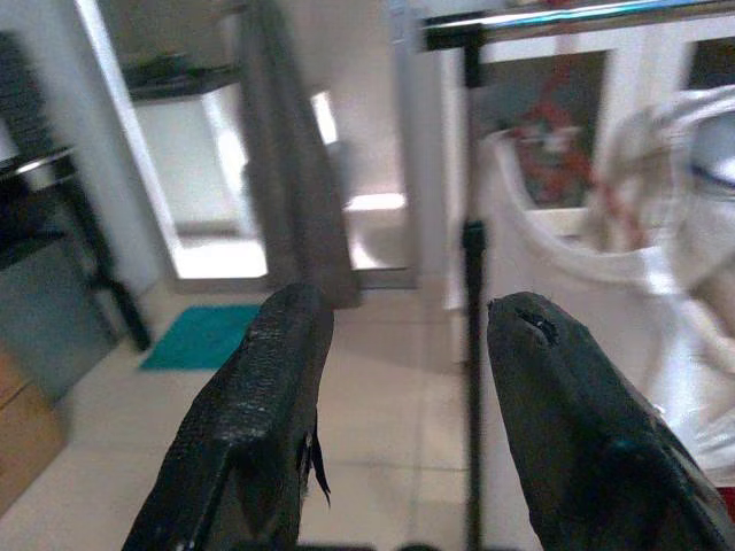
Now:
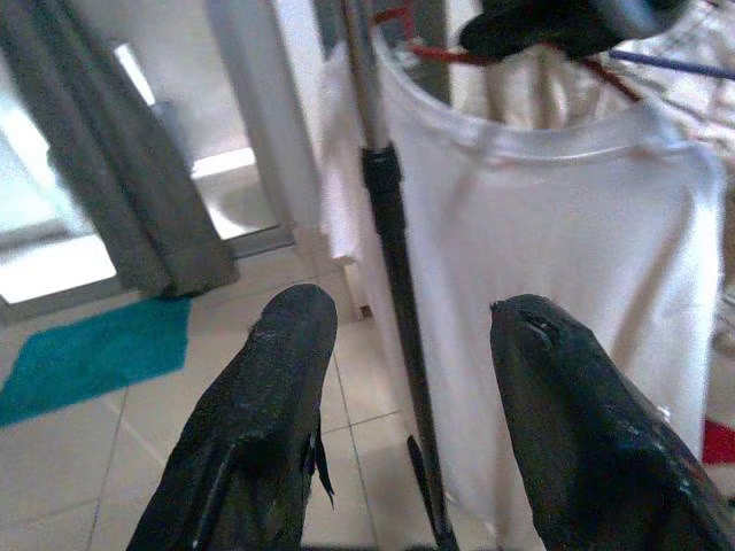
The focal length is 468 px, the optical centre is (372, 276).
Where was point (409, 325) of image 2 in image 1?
[476, 377]
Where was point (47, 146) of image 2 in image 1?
[244, 161]
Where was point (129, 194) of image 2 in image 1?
[291, 212]
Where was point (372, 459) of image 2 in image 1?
[429, 508]
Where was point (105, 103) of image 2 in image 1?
[294, 138]
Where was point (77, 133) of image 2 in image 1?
[268, 157]
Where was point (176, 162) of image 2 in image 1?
[333, 194]
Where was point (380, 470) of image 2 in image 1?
[434, 521]
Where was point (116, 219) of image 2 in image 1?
[276, 230]
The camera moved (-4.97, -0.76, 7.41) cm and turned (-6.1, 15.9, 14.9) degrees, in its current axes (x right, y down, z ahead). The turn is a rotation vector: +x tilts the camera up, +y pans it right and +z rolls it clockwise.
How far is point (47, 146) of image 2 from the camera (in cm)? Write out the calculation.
Same point in image 1: (244, 161)
Lens distortion: small
With the camera's turn undone = (244, 161) rotated by (6.1, -15.9, -14.9) degrees = (44, 149)
Shift in x = 44 - 47 = -3 px, too small to triangulate
Depth by eye ~ 103.2 cm
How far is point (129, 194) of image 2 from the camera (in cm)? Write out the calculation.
Same point in image 1: (291, 212)
Lens distortion: small
With the camera's turn undone = (291, 212) rotated by (6.1, -15.9, -14.9) degrees = (122, 196)
Shift in x = 122 - 129 = -7 px, too small to triangulate
Depth by eye ~ 111.7 cm
